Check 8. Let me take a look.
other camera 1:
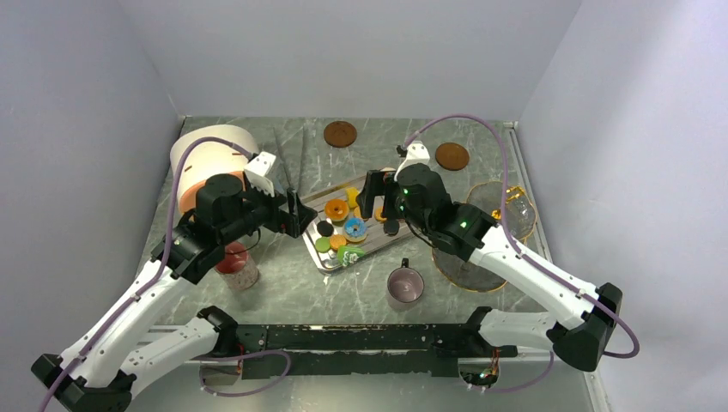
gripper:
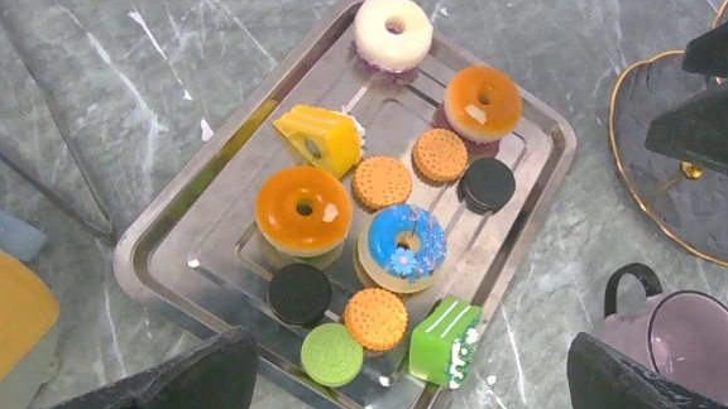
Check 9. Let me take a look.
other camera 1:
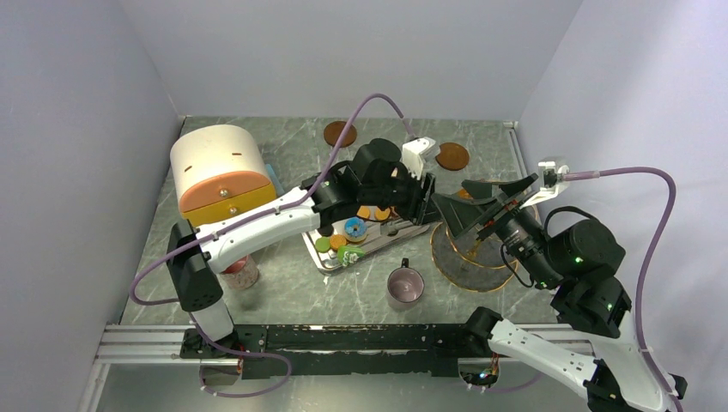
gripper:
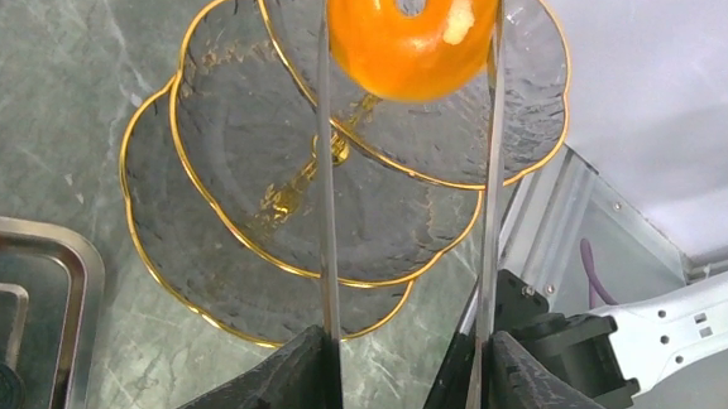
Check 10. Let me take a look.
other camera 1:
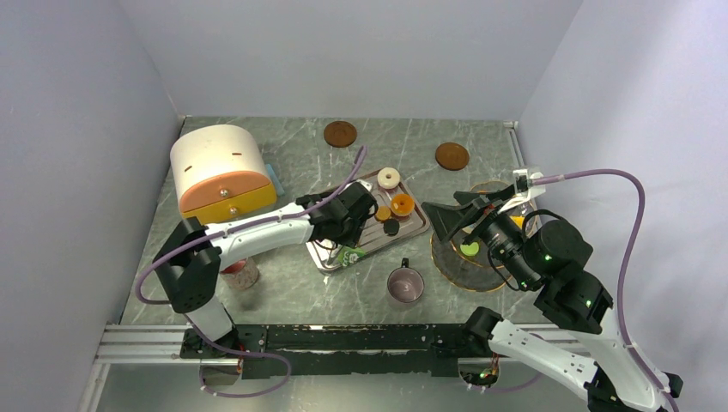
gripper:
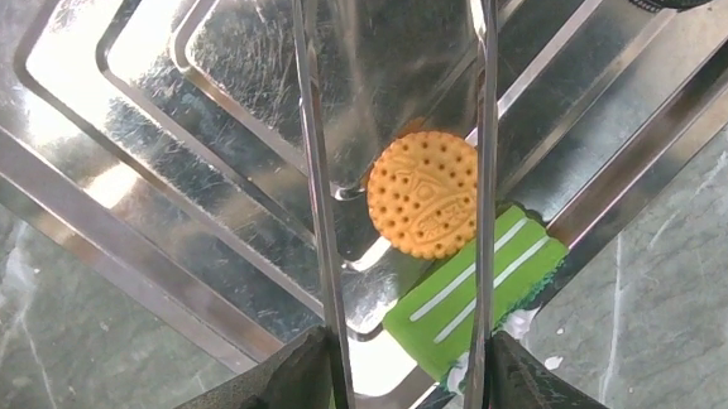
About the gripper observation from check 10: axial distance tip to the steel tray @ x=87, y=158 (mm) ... 91
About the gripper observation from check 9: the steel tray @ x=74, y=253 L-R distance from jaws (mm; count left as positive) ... 229
